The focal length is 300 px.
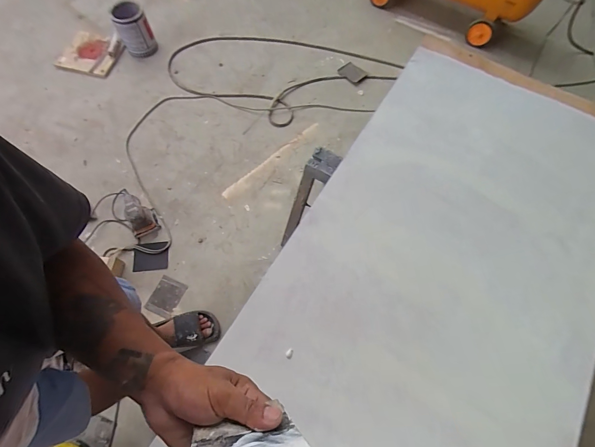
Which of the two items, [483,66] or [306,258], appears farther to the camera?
[483,66]

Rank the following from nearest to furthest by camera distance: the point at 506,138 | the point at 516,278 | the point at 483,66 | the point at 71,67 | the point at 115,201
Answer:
1. the point at 516,278
2. the point at 506,138
3. the point at 483,66
4. the point at 115,201
5. the point at 71,67

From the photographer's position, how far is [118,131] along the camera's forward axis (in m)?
1.38

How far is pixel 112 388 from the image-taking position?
772 mm

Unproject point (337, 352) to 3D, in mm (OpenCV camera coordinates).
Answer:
(74, 239, 556)

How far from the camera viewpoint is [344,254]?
0.61 meters

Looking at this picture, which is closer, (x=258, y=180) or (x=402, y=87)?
(x=402, y=87)

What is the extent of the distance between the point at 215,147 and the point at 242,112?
0.24m

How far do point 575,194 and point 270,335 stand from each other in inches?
29.07

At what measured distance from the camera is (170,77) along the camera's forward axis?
4.941 ft

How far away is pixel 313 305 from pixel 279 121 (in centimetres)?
115.1

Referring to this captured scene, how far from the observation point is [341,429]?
50.0 cm

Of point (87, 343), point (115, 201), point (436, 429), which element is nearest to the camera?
point (87, 343)

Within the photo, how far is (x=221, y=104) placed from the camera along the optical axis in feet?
4.96

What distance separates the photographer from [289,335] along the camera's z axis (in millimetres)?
556

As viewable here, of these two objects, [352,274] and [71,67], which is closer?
[352,274]

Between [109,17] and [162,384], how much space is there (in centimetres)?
168.3

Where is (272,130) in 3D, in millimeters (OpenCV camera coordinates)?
(-123, -465, 1495)

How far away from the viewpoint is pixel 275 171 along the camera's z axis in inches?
55.47

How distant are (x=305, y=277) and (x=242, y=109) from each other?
3.903ft

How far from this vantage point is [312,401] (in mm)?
517

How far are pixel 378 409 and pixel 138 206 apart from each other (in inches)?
42.52

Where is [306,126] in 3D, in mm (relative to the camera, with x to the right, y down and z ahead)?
(44, -496, 1533)
